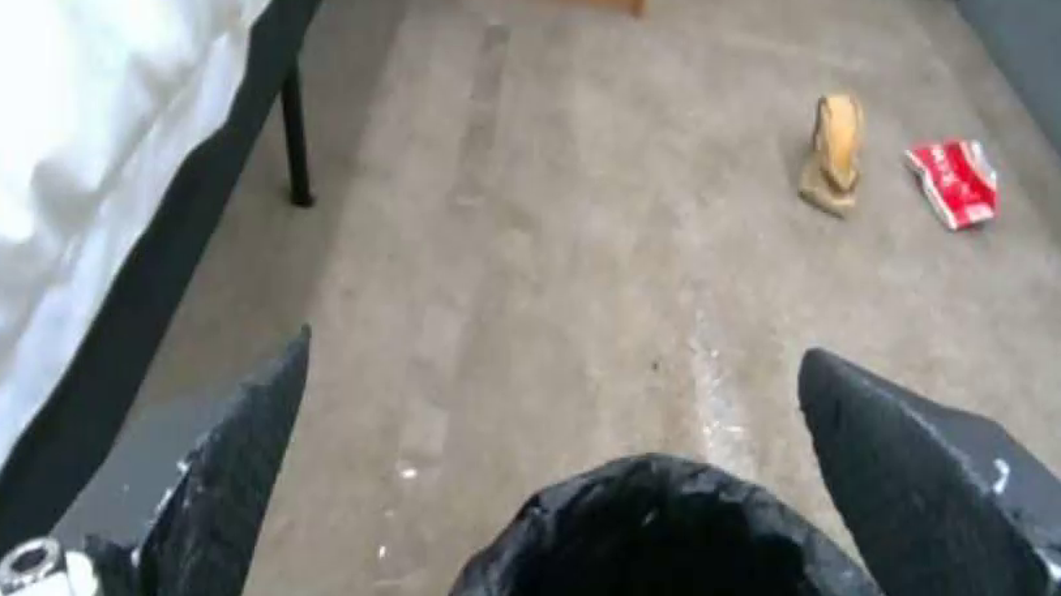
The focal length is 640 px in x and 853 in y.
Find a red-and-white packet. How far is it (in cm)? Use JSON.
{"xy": [953, 183], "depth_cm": 107.2}
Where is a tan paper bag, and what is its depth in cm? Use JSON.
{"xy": [833, 151], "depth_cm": 99.7}
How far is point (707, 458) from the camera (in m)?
0.718
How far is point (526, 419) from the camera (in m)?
0.717
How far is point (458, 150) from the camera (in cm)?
97.9
